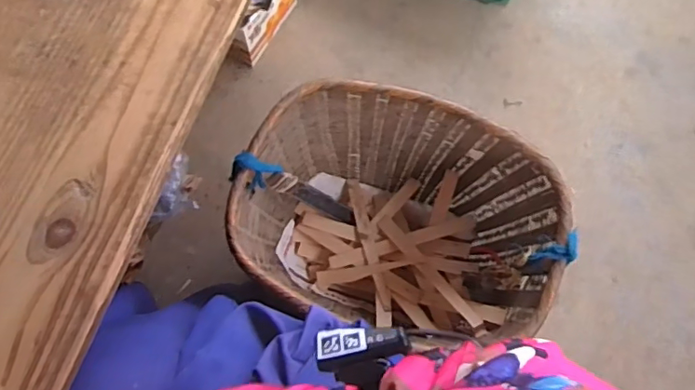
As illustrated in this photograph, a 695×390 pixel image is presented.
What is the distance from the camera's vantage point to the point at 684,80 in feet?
3.422

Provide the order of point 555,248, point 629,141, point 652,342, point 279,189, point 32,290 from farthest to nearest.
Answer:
point 629,141
point 652,342
point 279,189
point 555,248
point 32,290

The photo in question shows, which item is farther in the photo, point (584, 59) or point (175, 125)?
point (584, 59)

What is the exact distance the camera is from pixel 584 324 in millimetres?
909

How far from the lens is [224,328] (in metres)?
0.521

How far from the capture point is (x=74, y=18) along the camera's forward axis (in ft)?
1.651

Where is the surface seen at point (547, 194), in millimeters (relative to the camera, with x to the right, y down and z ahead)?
(260, -1, 704)

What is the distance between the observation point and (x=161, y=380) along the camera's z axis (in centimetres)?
47.5

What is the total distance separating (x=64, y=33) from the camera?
49.7 centimetres

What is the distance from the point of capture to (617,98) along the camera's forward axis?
1.036 metres

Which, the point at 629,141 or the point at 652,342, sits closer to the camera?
the point at 652,342

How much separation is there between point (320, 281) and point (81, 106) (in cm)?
48.6

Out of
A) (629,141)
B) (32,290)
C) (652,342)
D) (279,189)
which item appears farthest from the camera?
(629,141)

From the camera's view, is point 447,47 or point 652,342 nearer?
point 652,342

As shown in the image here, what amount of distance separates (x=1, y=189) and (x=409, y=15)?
813mm

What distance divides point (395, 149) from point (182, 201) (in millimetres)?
334

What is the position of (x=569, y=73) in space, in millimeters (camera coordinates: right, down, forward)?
(427, -235, 1041)

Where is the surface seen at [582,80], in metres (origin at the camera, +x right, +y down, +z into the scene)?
(0.451, -0.220, 1.039)

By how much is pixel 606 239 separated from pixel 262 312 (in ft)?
2.221

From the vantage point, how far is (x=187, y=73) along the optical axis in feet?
1.610

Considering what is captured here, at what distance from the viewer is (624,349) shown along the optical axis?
915mm

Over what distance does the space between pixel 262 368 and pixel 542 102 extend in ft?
2.546

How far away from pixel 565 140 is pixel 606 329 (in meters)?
0.348
